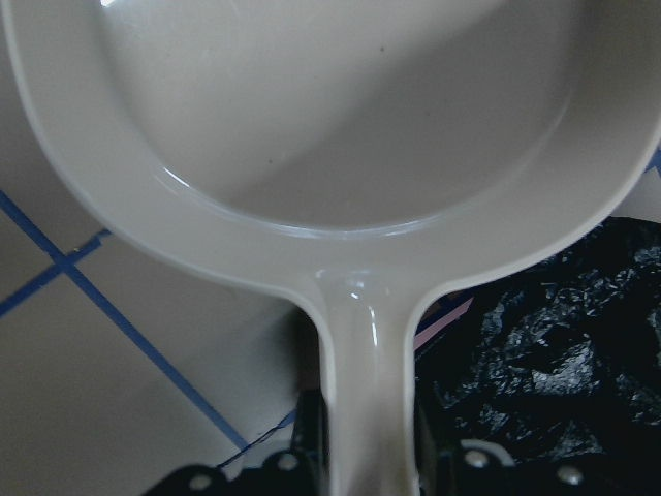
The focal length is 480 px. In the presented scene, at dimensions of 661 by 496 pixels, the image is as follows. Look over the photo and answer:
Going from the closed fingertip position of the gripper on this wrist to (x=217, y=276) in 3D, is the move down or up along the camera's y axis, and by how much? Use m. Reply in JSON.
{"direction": "up", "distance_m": 0.049}

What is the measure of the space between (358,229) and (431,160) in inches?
1.68

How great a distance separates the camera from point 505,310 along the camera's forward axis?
1.176 ft

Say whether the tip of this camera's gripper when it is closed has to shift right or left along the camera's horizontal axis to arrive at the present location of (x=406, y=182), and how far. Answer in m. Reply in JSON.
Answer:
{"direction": "right", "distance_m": 0.020}

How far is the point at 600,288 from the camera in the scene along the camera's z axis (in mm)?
355

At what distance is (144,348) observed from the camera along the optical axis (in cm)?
42.2

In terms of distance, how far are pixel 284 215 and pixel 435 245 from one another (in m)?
0.066

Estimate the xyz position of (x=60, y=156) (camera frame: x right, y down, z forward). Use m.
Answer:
(-0.084, -0.028, 0.148)

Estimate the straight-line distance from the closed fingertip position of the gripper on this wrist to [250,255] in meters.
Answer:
0.069

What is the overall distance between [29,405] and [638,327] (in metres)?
0.509

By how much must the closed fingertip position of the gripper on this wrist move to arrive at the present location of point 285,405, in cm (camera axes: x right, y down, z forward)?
(-5.7, 9.3, 30.0)

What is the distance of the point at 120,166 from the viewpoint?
179 millimetres

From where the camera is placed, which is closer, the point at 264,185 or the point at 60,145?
the point at 60,145

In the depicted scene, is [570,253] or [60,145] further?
[570,253]

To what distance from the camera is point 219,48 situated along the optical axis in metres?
0.195

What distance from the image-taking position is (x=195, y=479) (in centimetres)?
10.3

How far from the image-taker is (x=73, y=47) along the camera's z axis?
176 mm

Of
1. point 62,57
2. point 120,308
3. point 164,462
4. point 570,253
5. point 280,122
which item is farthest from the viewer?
point 164,462

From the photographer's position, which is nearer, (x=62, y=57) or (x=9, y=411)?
(x=62, y=57)

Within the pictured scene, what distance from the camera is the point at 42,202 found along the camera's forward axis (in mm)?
377

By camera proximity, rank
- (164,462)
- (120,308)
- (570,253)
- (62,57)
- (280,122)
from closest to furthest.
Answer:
1. (62,57)
2. (280,122)
3. (570,253)
4. (120,308)
5. (164,462)

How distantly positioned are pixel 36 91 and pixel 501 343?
322 millimetres

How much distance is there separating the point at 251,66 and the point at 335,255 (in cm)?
8.6

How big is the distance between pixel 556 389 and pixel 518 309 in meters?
0.068

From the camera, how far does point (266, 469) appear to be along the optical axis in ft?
0.362

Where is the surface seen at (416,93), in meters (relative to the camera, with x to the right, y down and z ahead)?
(0.035, -0.065, 0.202)

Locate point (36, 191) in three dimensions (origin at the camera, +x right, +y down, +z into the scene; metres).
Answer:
(-0.231, -0.044, 0.374)
